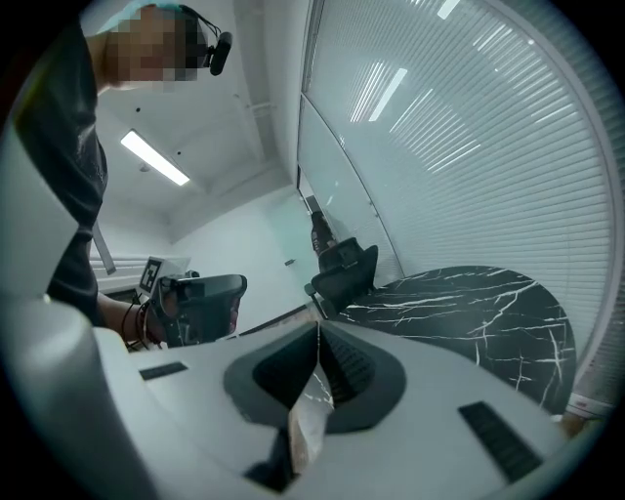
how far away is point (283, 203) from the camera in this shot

~302 cm

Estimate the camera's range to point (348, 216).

~141 cm

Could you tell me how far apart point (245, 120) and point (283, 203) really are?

~172 cm

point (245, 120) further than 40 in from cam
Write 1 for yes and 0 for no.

1

